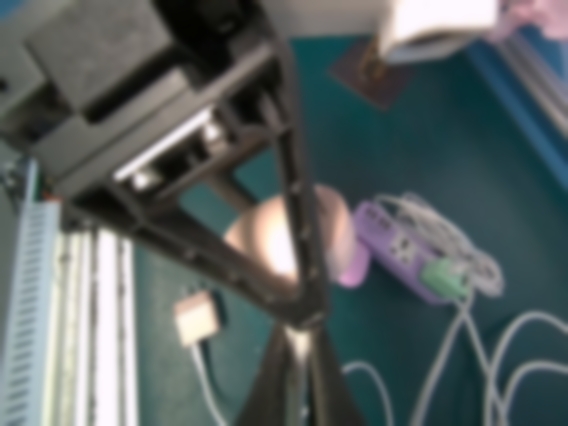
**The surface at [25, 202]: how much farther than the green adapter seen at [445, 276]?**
~6.6 cm

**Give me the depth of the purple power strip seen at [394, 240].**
~32.9 cm

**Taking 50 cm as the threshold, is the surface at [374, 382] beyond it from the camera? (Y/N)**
N

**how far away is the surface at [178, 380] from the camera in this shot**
~28.7 cm

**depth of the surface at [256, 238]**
~10.2 cm

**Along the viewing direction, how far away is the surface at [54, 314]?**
~30.0 cm

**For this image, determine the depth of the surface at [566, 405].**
~30.1 cm

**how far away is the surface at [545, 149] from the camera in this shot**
~43.3 cm

